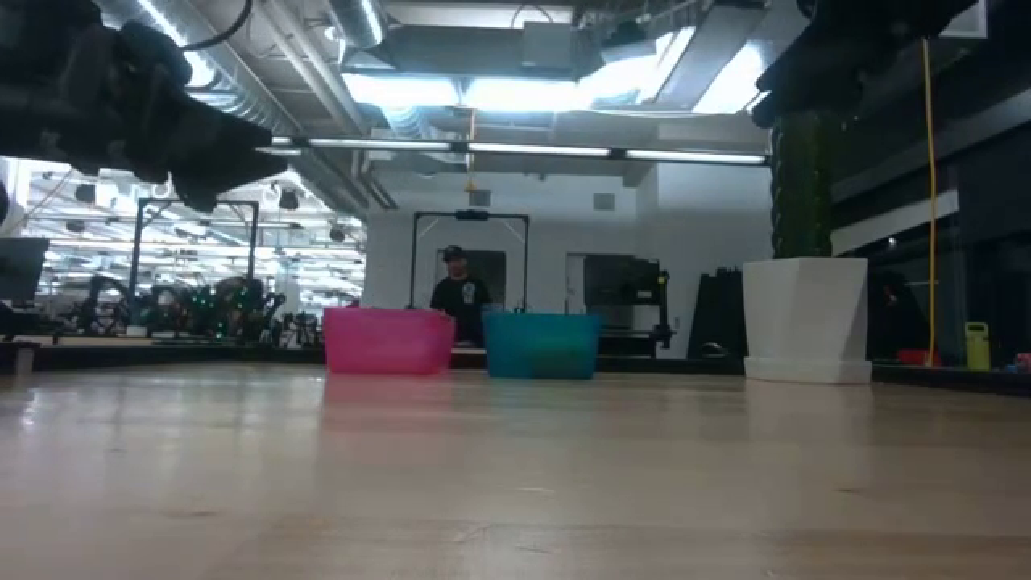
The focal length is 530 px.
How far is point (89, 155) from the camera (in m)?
0.379
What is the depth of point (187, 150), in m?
0.369
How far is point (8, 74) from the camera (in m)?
0.395
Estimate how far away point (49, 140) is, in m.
0.365
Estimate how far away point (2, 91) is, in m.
0.363
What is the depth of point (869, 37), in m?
0.372
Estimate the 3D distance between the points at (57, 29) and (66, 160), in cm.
9.6
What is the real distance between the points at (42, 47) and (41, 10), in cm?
2.6
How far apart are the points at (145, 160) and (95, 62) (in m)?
0.107
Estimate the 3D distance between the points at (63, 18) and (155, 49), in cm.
7.0
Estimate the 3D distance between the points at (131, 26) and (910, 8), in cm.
55.4
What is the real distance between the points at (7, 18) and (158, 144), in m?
0.146
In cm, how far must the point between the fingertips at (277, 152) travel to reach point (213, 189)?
6.8
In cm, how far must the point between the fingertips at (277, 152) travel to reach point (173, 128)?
7.0
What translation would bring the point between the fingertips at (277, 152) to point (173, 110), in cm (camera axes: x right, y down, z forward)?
-5.4, -1.8, -4.4
